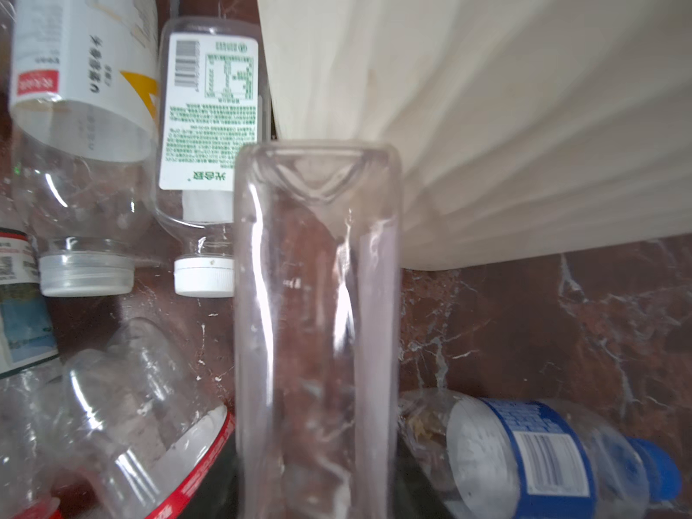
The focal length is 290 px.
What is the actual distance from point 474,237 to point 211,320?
0.157 meters

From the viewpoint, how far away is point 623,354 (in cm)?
24.2

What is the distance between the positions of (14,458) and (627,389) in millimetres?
372

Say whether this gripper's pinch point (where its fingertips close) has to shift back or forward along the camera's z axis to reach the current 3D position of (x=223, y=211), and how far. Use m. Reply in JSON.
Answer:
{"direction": "forward", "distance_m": 0.061}

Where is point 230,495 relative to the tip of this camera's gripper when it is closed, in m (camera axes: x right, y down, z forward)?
(-0.013, -0.001, -0.030)

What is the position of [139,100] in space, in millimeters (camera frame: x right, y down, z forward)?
(-115, -83, 150)

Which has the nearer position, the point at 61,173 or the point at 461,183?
the point at 461,183

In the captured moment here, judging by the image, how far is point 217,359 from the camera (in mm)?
178

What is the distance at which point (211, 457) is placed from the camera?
12.2 centimetres

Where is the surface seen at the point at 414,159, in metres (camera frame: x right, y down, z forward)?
(0.019, -0.027, 0.087)

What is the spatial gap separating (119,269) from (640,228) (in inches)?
8.35

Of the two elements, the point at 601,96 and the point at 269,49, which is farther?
the point at 269,49

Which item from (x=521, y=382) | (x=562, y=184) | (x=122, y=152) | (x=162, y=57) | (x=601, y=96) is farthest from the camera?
(x=521, y=382)

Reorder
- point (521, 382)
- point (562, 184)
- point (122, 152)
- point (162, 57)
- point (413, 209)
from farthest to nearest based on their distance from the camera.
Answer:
1. point (521, 382)
2. point (162, 57)
3. point (122, 152)
4. point (413, 209)
5. point (562, 184)

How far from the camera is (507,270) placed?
9.19 inches

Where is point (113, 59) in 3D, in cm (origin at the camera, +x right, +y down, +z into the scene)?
(-12.1, -9.7, 13.8)

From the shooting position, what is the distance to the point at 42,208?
127mm

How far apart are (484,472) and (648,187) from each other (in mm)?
132

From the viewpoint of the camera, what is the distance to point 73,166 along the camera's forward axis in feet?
0.423

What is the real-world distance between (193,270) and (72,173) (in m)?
0.073

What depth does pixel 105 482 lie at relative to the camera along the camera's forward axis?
0.357 feet

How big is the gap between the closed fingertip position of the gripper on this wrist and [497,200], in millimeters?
86

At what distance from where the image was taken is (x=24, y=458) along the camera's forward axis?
0.115 m

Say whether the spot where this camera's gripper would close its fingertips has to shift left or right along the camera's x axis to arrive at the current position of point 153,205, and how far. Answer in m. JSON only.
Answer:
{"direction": "left", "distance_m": 0.093}

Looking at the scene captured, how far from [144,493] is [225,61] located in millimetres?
211

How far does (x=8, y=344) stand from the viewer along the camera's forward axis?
11.2cm
